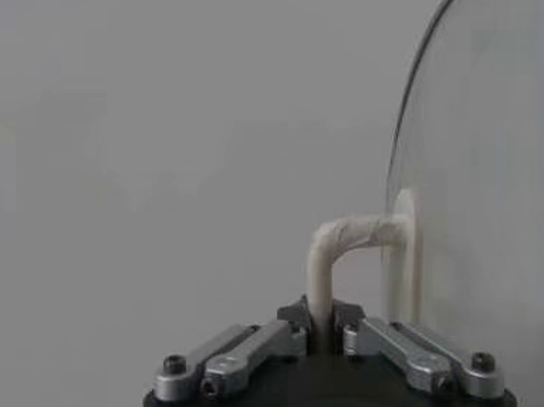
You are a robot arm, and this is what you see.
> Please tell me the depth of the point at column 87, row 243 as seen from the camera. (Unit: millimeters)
566 mm.
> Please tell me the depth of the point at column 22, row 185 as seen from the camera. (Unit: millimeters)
560 mm.
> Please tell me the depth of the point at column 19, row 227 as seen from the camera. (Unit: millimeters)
567 mm.
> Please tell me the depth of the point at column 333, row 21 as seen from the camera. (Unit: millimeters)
515 mm.
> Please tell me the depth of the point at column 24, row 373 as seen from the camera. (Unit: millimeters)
594 mm.
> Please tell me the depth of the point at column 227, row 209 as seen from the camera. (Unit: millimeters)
551 mm.
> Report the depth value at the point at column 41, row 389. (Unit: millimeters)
595 mm.
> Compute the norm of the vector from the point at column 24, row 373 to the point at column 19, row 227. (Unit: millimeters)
186 mm.
